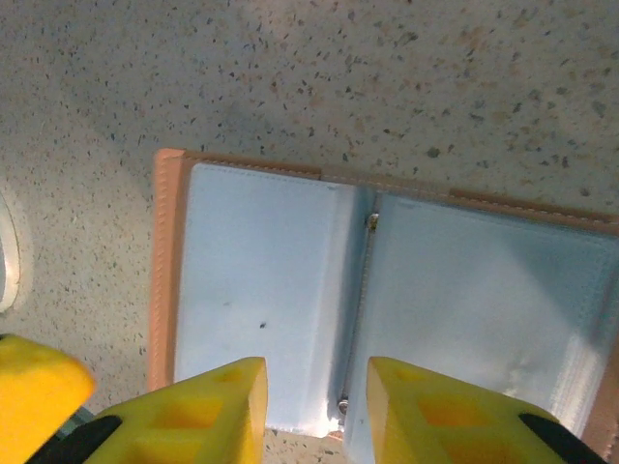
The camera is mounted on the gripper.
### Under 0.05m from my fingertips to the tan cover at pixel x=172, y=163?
no

